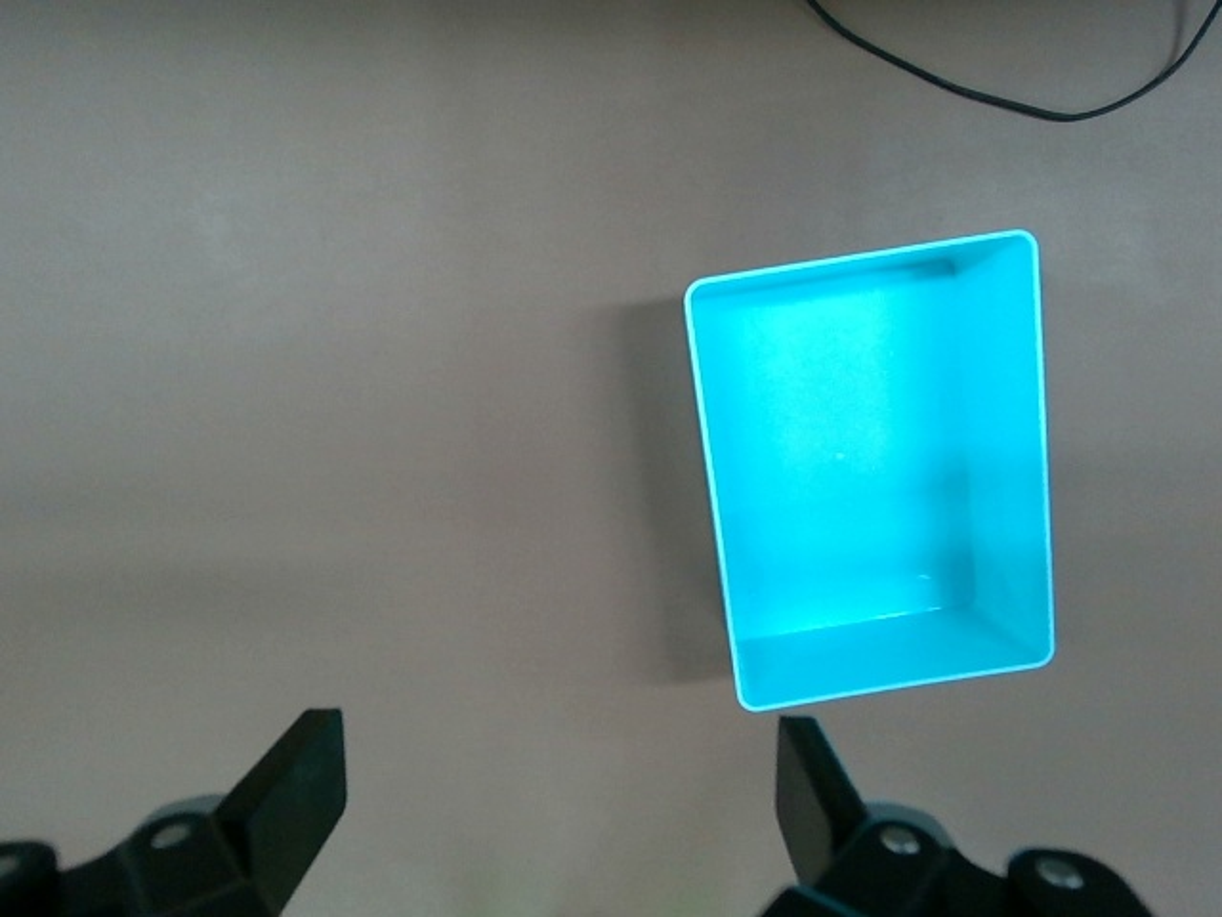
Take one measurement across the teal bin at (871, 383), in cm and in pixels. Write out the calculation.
Real span ≈ 24.8 cm
Edges: (711, 494), (1044, 450)
Span in the image = √((1044 − 711)² + (494 − 450)²) = 336 px
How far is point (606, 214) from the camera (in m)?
0.588
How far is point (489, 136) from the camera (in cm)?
57.6
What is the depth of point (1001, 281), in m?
0.527
